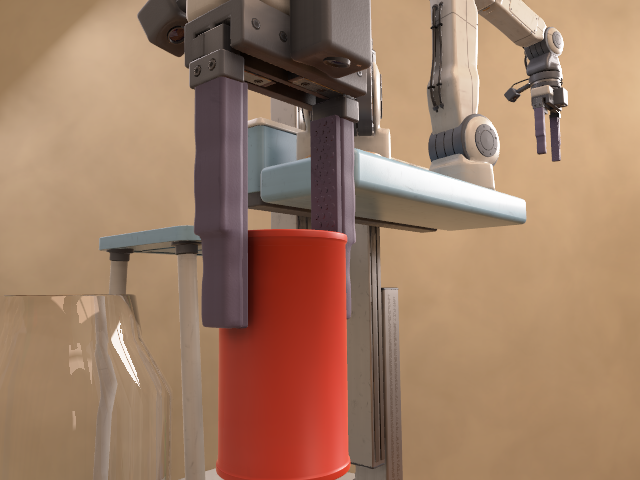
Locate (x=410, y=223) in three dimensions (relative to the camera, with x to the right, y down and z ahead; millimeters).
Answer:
(167, -30, 1032)

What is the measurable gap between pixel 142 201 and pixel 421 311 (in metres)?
1.202

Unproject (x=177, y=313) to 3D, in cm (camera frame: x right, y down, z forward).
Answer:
(-55.9, 28.9, 220.1)

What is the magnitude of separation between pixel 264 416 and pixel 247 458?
0.018 metres

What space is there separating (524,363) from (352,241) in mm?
2214

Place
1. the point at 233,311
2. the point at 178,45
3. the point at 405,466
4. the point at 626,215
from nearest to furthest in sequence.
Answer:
the point at 233,311
the point at 178,45
the point at 405,466
the point at 626,215

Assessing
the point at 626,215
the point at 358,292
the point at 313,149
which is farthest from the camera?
the point at 626,215

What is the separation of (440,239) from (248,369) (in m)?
2.142

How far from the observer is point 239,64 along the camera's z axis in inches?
8.86

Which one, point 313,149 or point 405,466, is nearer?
point 313,149

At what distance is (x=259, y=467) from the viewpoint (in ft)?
0.709

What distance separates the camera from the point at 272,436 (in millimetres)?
216

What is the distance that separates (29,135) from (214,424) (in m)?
1.355

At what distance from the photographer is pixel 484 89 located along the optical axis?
2372 mm

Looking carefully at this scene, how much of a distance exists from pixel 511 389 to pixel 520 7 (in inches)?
62.06

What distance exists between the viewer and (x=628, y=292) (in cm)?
232.9

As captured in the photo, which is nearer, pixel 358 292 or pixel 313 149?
pixel 313 149

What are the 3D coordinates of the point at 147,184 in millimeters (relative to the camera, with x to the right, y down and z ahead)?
(-690, -222, 2242)

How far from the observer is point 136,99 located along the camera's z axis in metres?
2.271

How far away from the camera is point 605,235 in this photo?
2.346m

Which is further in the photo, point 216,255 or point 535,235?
point 535,235

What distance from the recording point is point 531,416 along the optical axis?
2.254 meters

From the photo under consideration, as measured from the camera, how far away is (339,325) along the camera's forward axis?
234 millimetres
